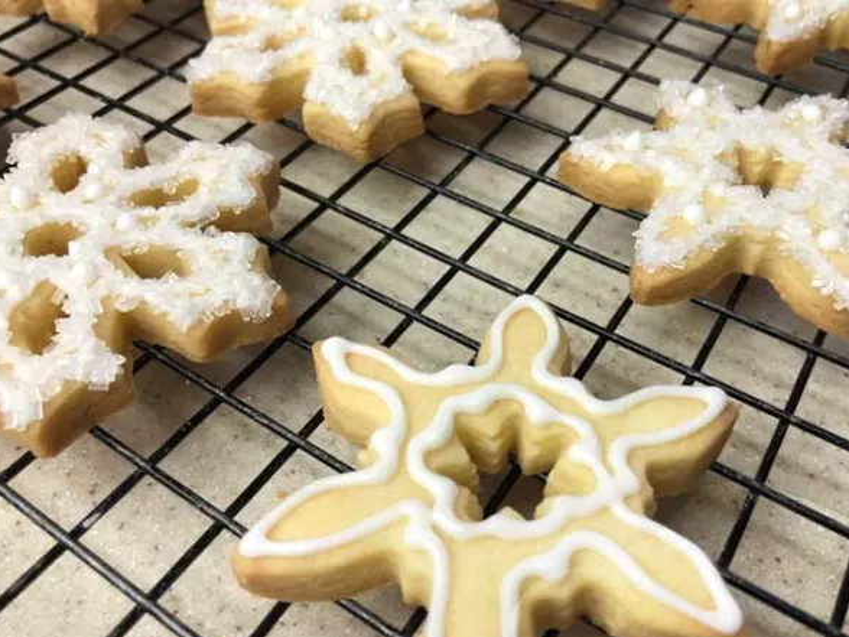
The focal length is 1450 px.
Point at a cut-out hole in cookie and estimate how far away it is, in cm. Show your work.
Position in the image: (36, 319)
Edges: (22, 348), (52, 285)
Size in pixels = √((52 - 22)² + (348 - 285)²) = 70 px
Physical size ≈ 1.4 cm
Depth = focal length × physical size / size in pixels = 1450 × 1.4 / 70 = 29.0 cm
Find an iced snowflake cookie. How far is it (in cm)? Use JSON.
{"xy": [760, 204], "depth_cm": 29.8}
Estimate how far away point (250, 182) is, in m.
0.304
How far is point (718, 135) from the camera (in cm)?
31.3
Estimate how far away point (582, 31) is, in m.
0.374
